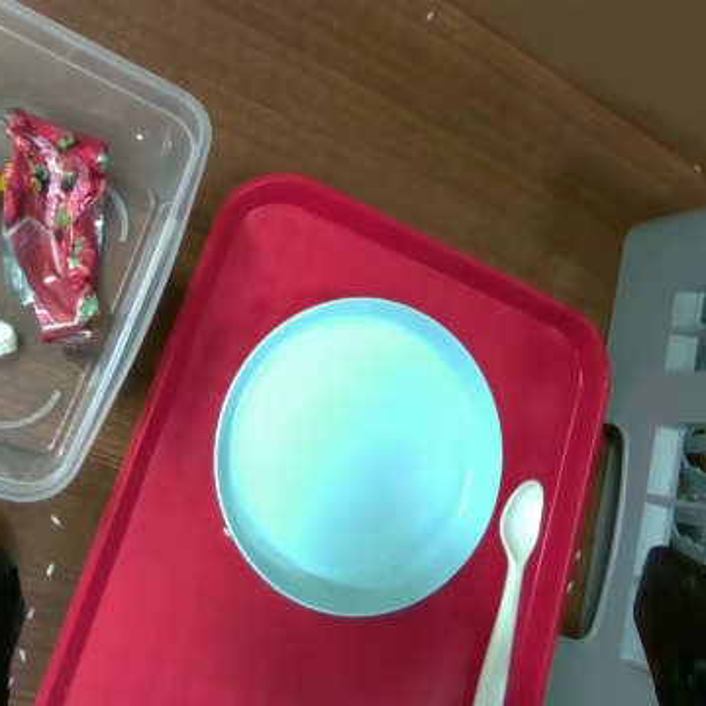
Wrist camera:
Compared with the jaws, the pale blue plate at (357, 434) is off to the right.
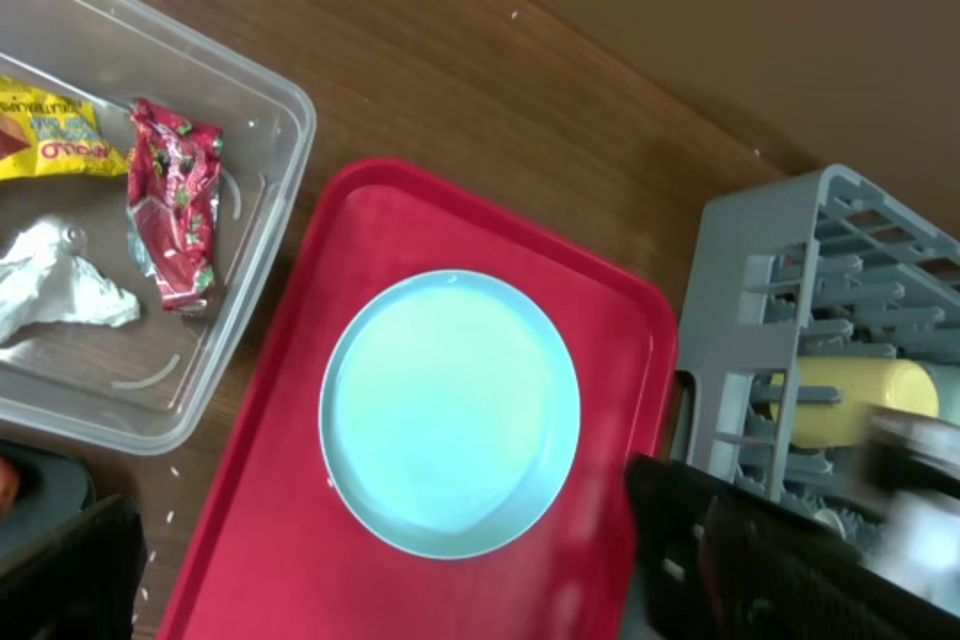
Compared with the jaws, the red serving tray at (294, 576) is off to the left.
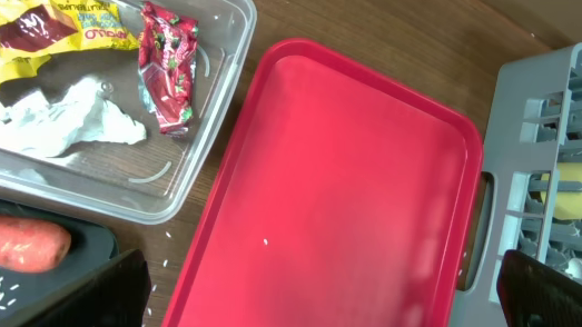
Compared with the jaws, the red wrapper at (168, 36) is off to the left.
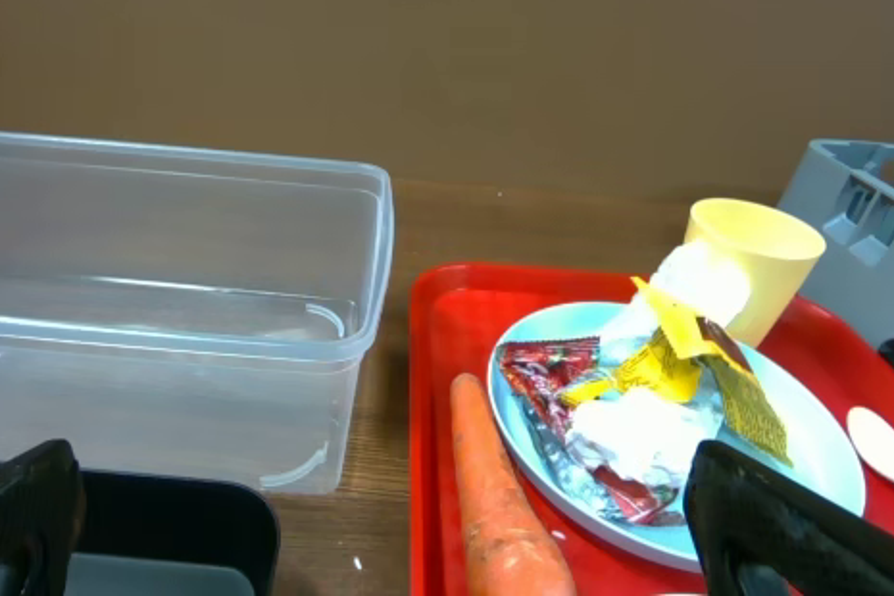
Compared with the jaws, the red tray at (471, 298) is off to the right.
